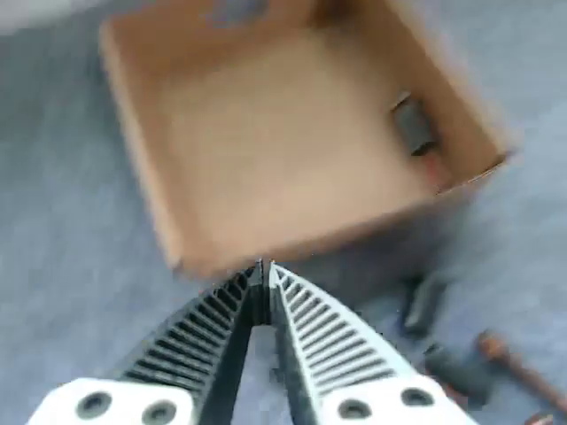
Camera distance of pixel (314,404) (millimeters)? Answer in JSON.

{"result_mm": 74}

Camera distance of pixel (15,131) (millimeters)? Answer in JSON.

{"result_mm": 273}

Camera distance of pixel (144,285) (millimeters)? Answer in JSON.

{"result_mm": 237}

Camera distance of pixel (400,45) (millimeters)? Answer in JSON.

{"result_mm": 243}

Camera distance of pixel (552,92) (millimeters)? Answer in JSON.

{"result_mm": 254}

Camera distance of pixel (484,73) (millimeters)? Answer in JSON.

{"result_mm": 259}

